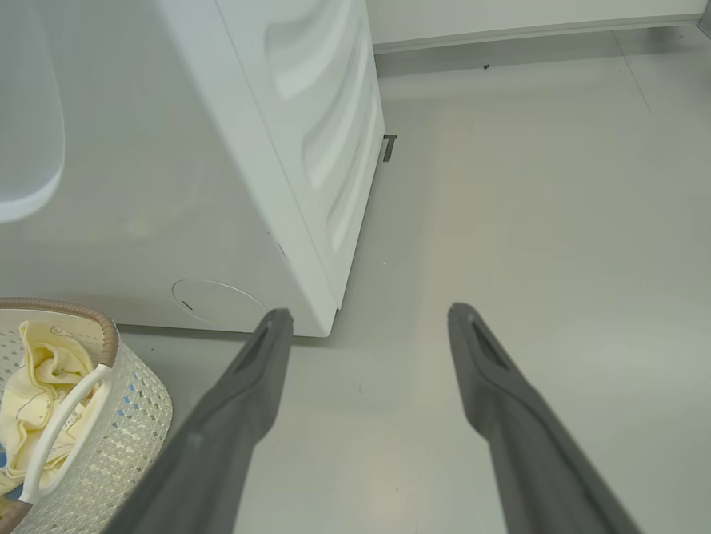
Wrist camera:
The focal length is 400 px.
depth of pixel (276, 499)
Options: 9.5 centimeters | 39.0 centimeters | 4.7 centimeters | 19.2 centimeters
39.0 centimeters
Give the depth of pixel (443, 58) relative to the camera.
Options: 88.9 centimeters | 41.9 centimeters
88.9 centimeters
Any idea how far pixel (276, 499) is from pixel (405, 459)?
Options: 18.7 centimeters | 26.6 centimeters | 37.8 centimeters | 13.2 centimeters
13.2 centimeters
